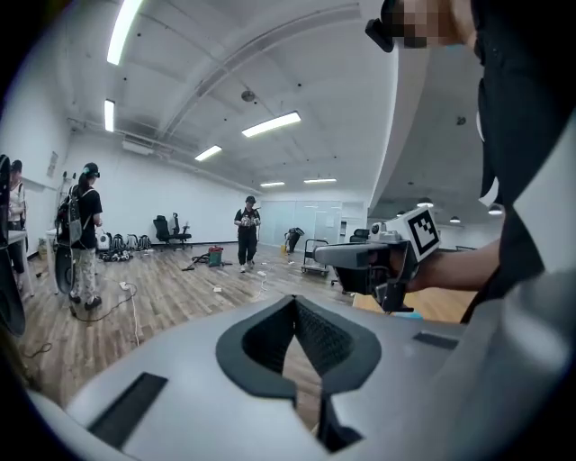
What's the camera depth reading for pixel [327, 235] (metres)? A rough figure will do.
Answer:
The camera is 5.7 meters from pixel [327, 235].
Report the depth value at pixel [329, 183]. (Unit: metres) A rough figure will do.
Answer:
Around 5.8 meters.
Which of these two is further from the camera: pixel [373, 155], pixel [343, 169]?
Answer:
It would be pixel [343, 169].
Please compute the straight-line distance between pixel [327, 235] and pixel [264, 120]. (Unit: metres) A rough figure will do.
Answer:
It comes to 4.8 meters.
